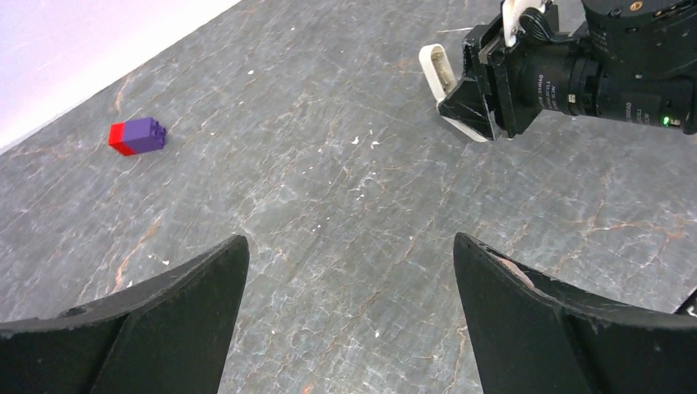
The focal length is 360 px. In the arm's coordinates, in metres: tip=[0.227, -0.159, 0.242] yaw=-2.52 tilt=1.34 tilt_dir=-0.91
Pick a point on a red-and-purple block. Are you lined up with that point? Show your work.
Red-and-purple block: at (136, 135)
Going straight down, the gripper lands at: (387, 316)
Gap right in the picture ~ -0.309 m
Gap up in the picture ~ 0.224 m
Picture right, in the arm's axes = (cos(yaw), sin(yaw)) = (cos(-2.52), sin(-2.52)) = (-0.813, -0.582)
Picture up, in the arm's axes = (-sin(yaw), cos(yaw)) = (0.582, -0.813)
Move = gap right * picture right + gap up * picture up = -0.309 * (-0.813, -0.582) + 0.224 * (0.582, -0.813) = (0.382, -0.002) m
Goal = tip + move = (0.227, -0.159) + (0.382, -0.002) = (0.609, -0.161) m
Distance to move = sqrt(0.382**2 + (-0.002)**2) = 0.382 m
Lined up (within 0.02 m)? 0.382 >= 0.02, so no
